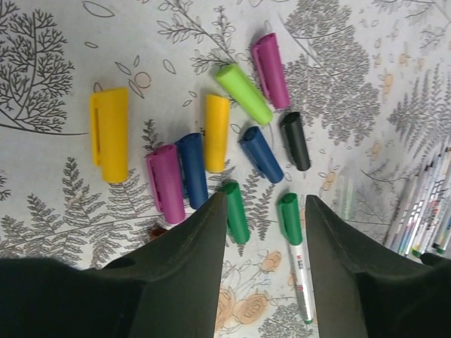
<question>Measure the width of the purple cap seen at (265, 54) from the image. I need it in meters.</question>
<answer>0.014 m.</answer>
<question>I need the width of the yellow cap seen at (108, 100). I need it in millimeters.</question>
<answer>14 mm.</answer>
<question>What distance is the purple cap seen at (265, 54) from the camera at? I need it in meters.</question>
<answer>0.174 m.</answer>
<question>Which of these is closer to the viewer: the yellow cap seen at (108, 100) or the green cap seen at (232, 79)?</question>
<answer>The yellow cap.</answer>
